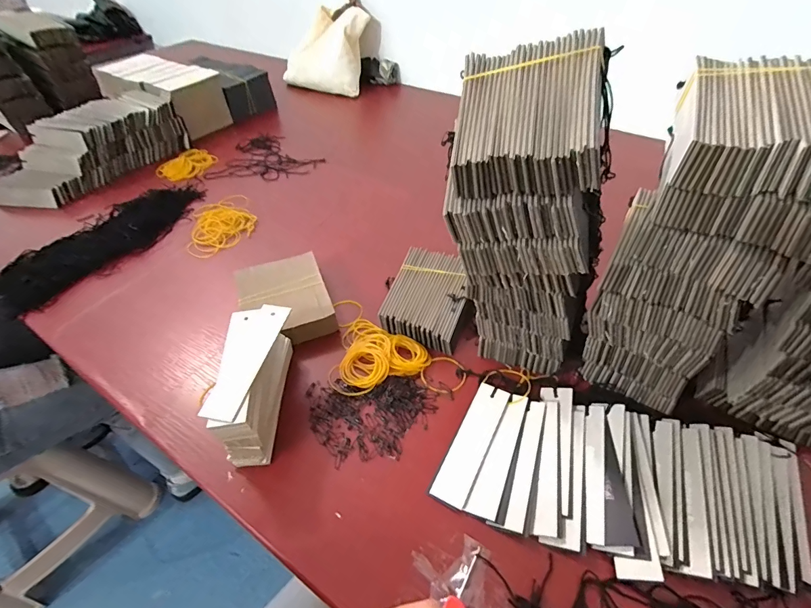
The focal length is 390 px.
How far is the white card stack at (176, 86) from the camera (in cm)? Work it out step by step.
Edges: (108, 62), (232, 124)
Actual size ≈ 31.8 cm
Size in pixels = √((232 − 108)² + (124 − 62)²) = 139 px
Distance = focal length × actual size / size in pixels = 390 × 31.8 / 139 = 89.2 cm
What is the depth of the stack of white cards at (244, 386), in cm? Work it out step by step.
Edges: (267, 305), (235, 466)
Actual size ≈ 16.3 cm
Size in pixels = √((267 − 235)² + (466 − 305)²) = 164 px
Distance = focal length × actual size / size in pixels = 390 × 16.3 / 164 = 38.8 cm
